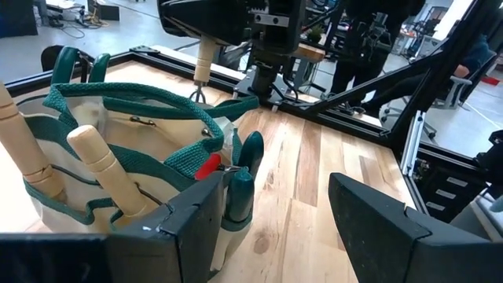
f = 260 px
Hit the bag at 115,107 from its right side, as seen in the image: would it move toward the picture's middle? No.
If this image were rotated 180 degrees, which side of the gripper would the pale wooden handle at 86,141 be on, right or left? Right.
